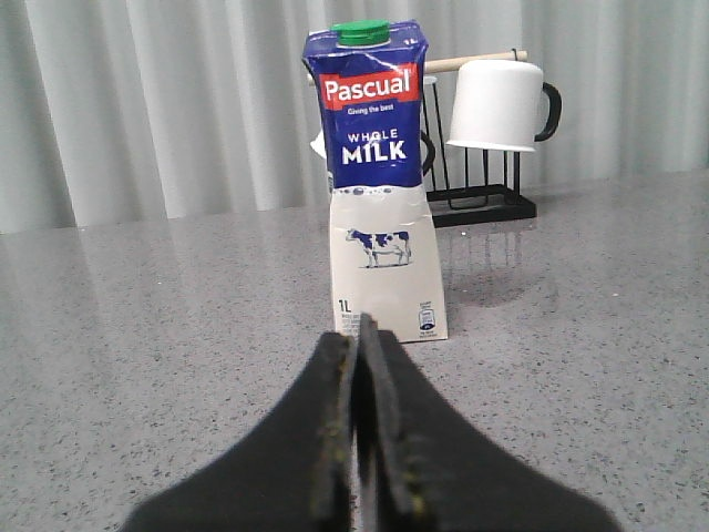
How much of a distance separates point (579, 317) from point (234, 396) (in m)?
0.235

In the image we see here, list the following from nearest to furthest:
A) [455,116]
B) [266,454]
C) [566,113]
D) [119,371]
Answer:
[266,454]
[119,371]
[455,116]
[566,113]

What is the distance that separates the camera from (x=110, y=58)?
2.432 feet

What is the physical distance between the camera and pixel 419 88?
1.010 ft

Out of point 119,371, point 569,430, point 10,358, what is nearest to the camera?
point 569,430

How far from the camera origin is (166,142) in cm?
76.0

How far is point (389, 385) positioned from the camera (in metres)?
0.091

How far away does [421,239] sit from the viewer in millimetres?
332

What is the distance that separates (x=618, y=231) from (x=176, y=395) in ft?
1.451

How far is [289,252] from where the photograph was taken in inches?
23.07

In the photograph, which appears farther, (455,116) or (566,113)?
(566,113)

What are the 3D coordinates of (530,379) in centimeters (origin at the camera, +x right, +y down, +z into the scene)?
(9.8, 7.8, 30.8)

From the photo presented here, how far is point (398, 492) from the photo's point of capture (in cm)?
6.4

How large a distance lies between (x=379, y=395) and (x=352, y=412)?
0.011 meters

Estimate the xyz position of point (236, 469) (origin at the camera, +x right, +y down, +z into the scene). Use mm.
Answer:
(-14, 27, 65)

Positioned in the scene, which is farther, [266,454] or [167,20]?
[167,20]

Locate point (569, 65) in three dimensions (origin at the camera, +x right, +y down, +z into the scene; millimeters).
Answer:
(299, -244, 762)

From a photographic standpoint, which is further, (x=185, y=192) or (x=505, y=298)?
(x=185, y=192)

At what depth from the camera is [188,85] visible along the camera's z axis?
743mm

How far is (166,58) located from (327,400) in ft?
2.421

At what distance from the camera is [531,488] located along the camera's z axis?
0.208ft

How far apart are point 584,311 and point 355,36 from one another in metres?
0.242

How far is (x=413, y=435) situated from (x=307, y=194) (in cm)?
74.0
